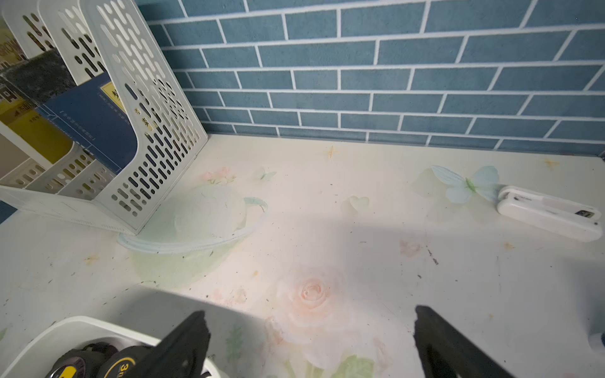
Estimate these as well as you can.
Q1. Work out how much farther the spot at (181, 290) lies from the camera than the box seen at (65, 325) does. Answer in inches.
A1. 3.0

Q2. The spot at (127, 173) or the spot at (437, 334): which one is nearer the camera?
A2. spot at (437, 334)

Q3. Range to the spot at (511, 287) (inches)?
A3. 10.5

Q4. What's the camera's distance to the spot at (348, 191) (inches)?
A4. 15.2

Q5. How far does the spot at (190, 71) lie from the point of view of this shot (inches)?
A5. 18.1

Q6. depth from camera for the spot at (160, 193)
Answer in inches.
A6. 16.4

